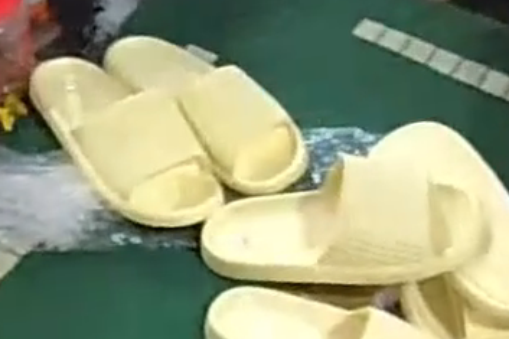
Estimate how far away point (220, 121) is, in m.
0.969
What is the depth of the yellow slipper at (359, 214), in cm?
85.3
